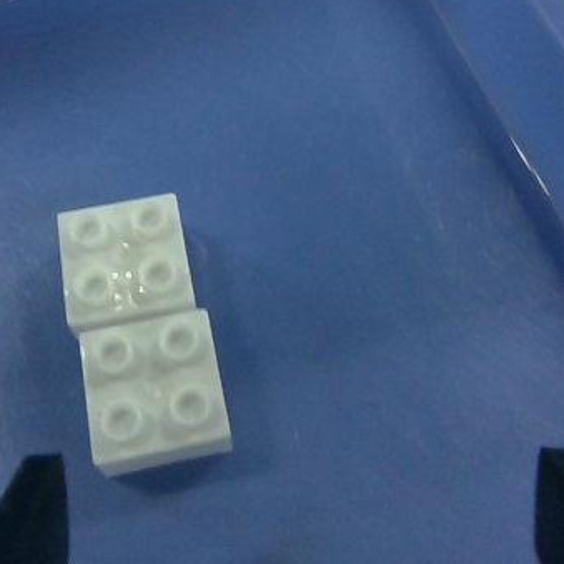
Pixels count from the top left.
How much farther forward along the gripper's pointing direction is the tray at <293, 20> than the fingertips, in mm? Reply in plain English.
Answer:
Along the gripper's pointing direction, the tray at <293, 20> lies ahead of the fingertips by 112mm.
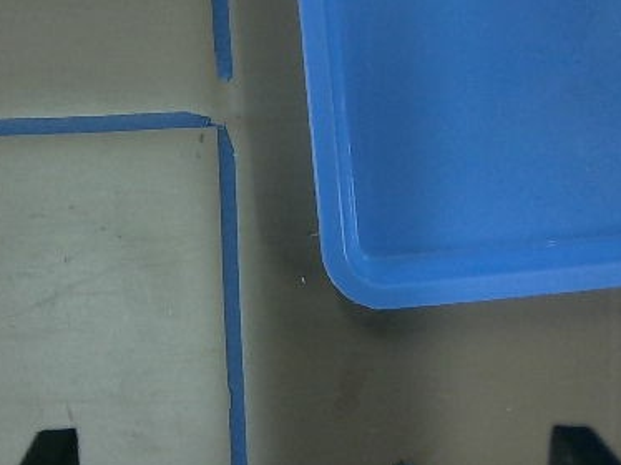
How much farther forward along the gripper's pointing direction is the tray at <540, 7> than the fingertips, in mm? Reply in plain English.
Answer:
Along the gripper's pointing direction, the tray at <540, 7> lies ahead of the fingertips by 322mm.
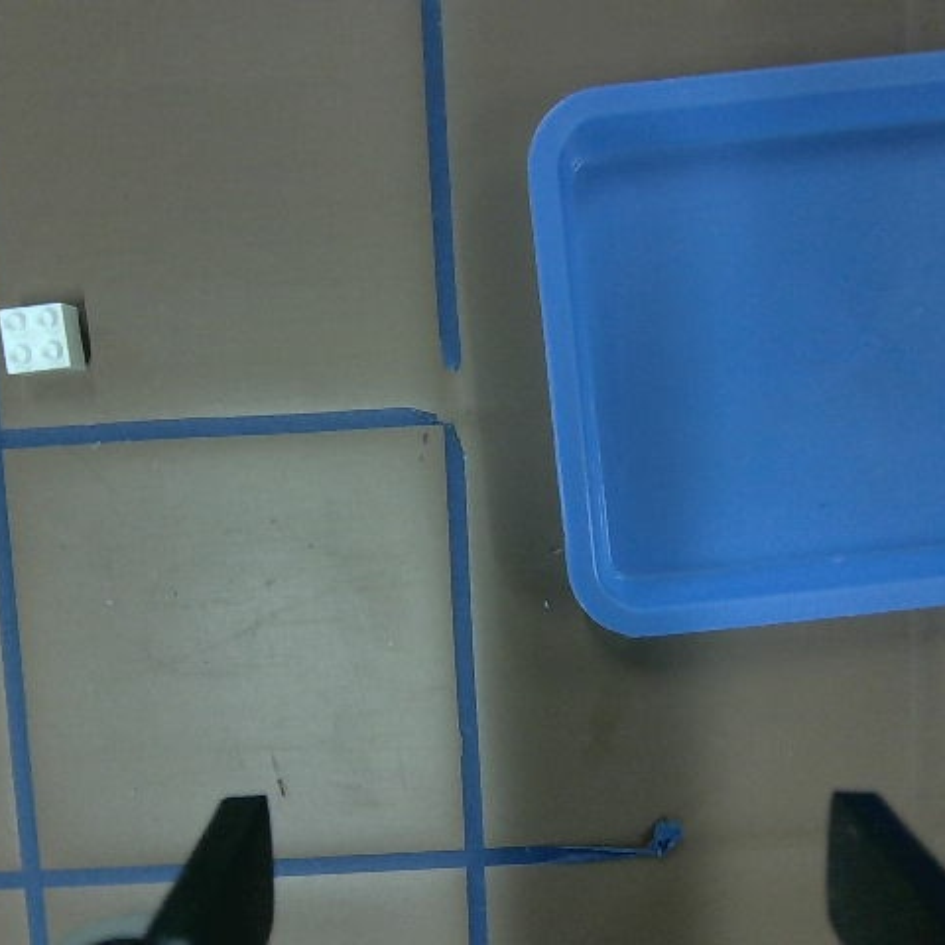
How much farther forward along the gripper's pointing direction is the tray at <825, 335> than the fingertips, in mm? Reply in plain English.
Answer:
Along the gripper's pointing direction, the tray at <825, 335> lies ahead of the fingertips by 324mm.
